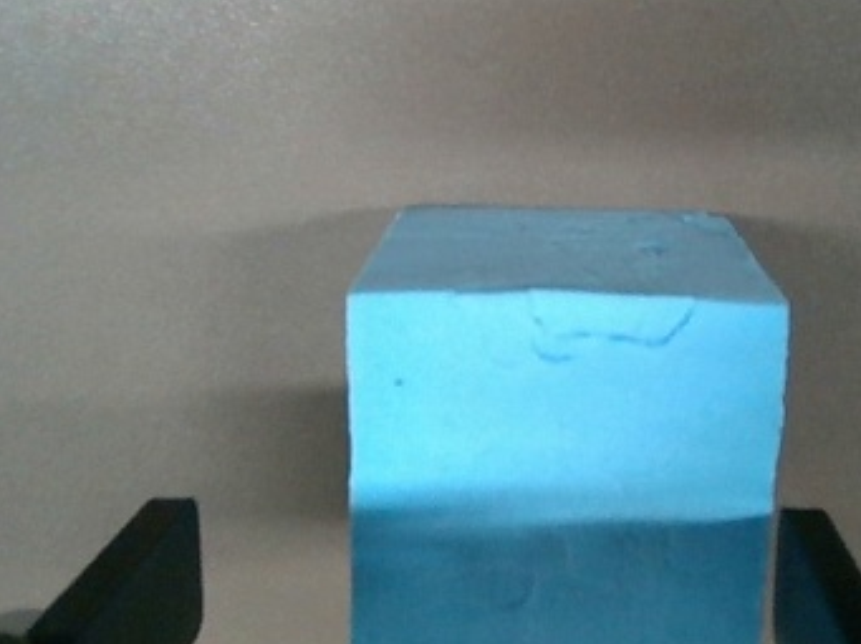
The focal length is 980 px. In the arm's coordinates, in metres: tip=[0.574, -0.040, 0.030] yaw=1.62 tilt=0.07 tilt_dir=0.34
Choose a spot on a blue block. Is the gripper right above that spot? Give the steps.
Blue block: pixel (569, 372)
Where the gripper would land: (489, 565)
Offset right in the image: about 0.013 m
Offset up in the image: about 0.043 m
Image right, in the arm's axes = (cos(yaw), sin(yaw)) = (cos(1.62), sin(1.62)) = (-0.049, 0.999)
Image up, in the arm's axes = (-sin(yaw), cos(yaw)) = (-0.999, -0.049)
Move = offset right * image right + offset up * image up = 0.013 * (-0.049, 0.999) + 0.043 * (-0.999, -0.049) = (-0.044, 0.011) m
New position = tip + move = (0.574, -0.040) + (-0.044, 0.011) = (0.530, -0.029) m
Distance to move = sqrt((-0.044)^2 + 0.011^2) = 0.045 m
Lined up (within 0.02 m)? 0.045 >= 0.02, so no
